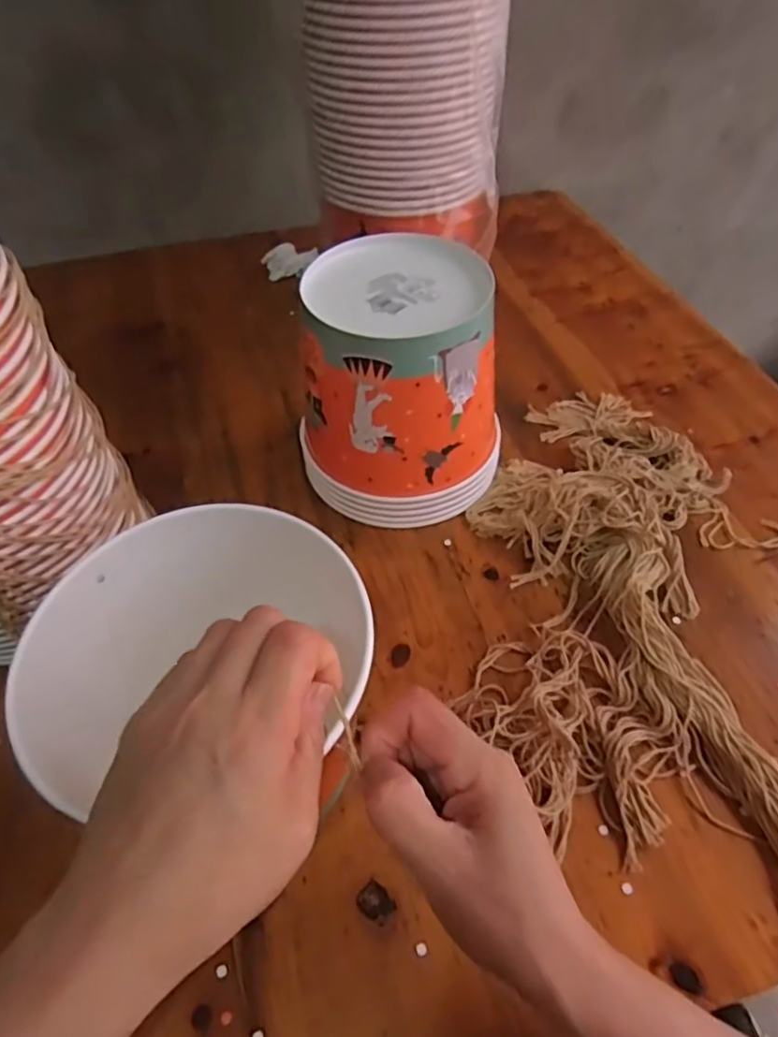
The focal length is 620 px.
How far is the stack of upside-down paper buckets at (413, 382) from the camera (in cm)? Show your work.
Opposite edges: (400, 233), (400, 528)
Real size ≈ 22.6 cm
Apparent size = 528 − 233 = 295 px
Distance from the camera = focal length × real size / apparent size = 620 × 22.6 / 295 = 47.5 cm
